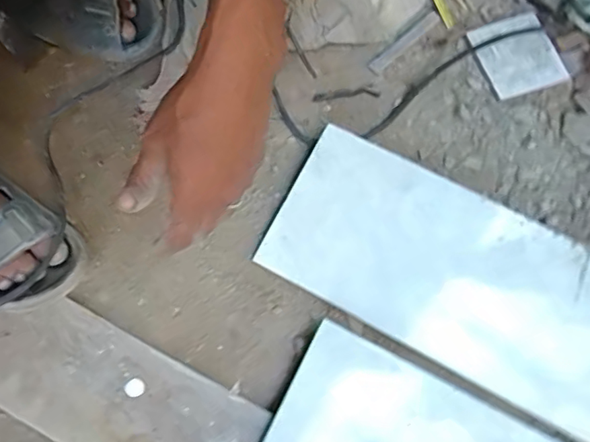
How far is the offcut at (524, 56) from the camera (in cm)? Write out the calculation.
Edges: (503, 18), (532, 92)
Actual size ≈ 8.9 cm
Apparent size = √((532 - 503)² + (92 - 18)²) = 79 px
Focal length ≈ 530 px
Distance from the camera = focal length · actual size / apparent size = 530 · 8.9 / 79 = 59.7 cm
